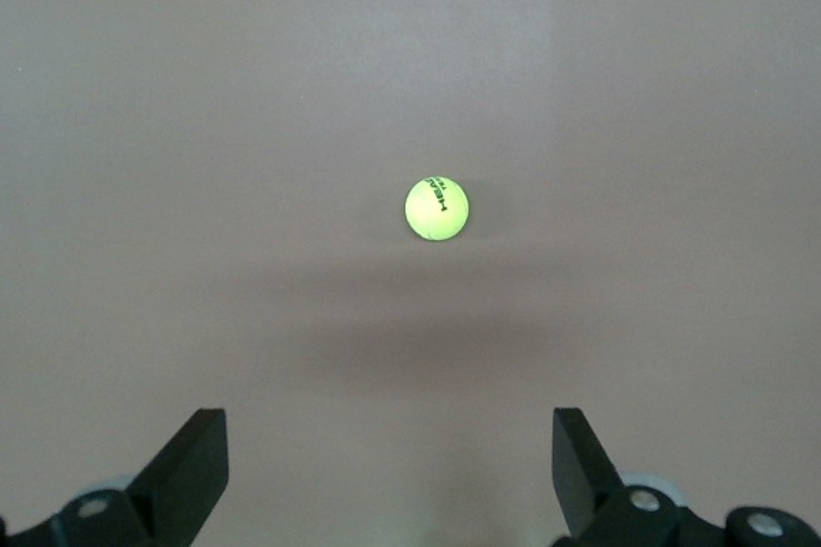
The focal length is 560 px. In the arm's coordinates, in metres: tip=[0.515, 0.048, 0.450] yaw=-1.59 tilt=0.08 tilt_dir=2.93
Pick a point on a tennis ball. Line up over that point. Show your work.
Tennis ball: at (437, 200)
Spot straight below the gripper: (423, 204)
Offset right in the picture ≈ 0.014 m
Offset up in the picture ≈ 0.004 m
Picture right, in the arm's axes = (cos(yaw), sin(yaw)) = (cos(-1.59), sin(-1.59)) = (-0.019, -1.000)
Picture up, in the arm's axes = (-sin(yaw), cos(yaw)) = (1.000, -0.019)
Move = offset right × picture right + offset up × picture up = 0.014 × (-0.019, -1.000) + 0.004 × (1.000, -0.019) = (0.004, -0.014) m
New position = tip + move = (0.515, 0.048) + (0.004, -0.014) = (0.519, 0.034) m
Distance to move = √(0.004² + (-0.014)²) = 0.015 m
Lined up before the move (within 0.02 m)? 0.015 < 0.02, so yes
